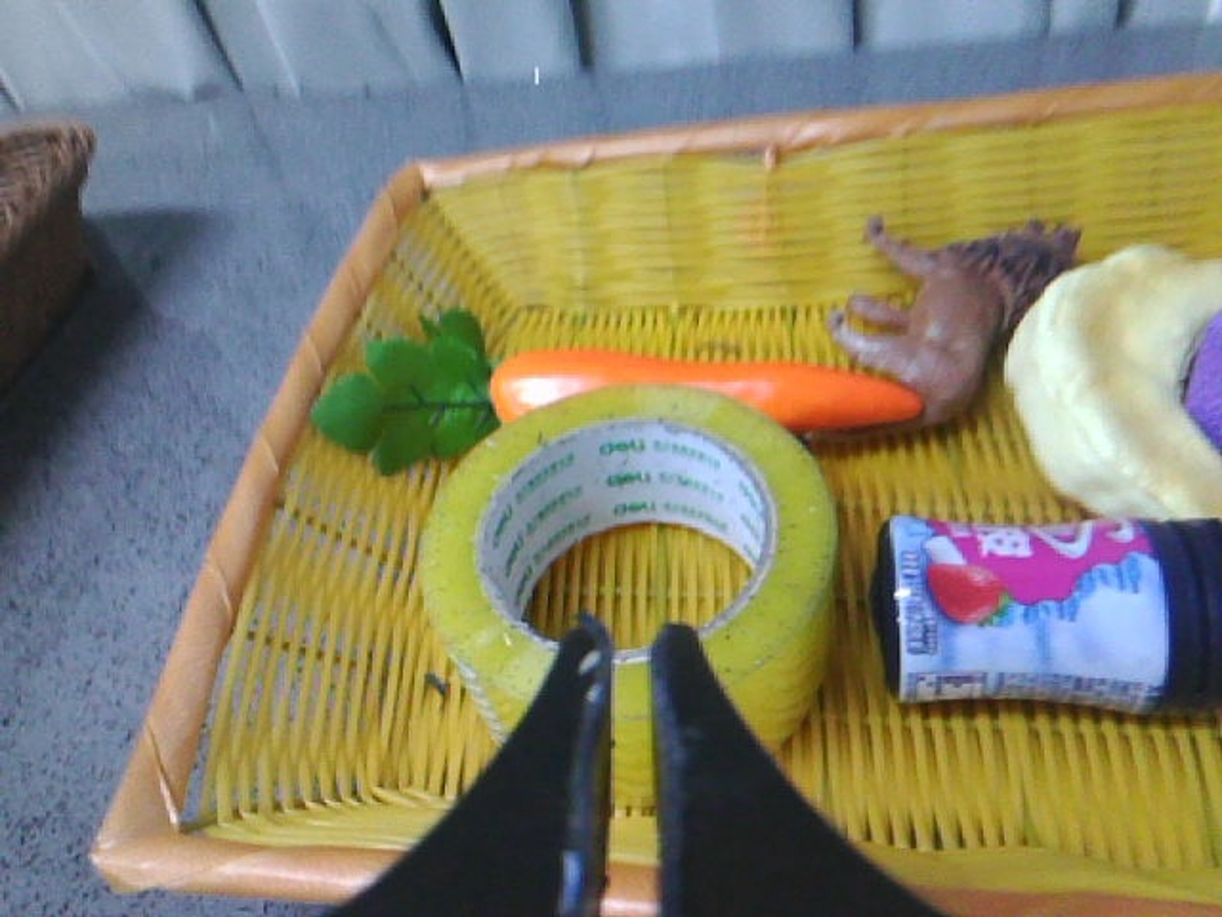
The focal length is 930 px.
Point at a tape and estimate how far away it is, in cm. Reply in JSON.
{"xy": [592, 463], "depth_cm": 28.7}
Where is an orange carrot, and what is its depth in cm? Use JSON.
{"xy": [804, 396], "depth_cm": 30.3}
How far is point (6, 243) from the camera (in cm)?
39.3
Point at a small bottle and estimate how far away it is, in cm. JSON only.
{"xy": [1096, 612], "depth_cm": 22.0}
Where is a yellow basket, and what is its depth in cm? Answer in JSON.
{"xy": [308, 740], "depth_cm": 25.0}
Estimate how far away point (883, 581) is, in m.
0.25
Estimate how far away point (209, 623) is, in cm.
24.3
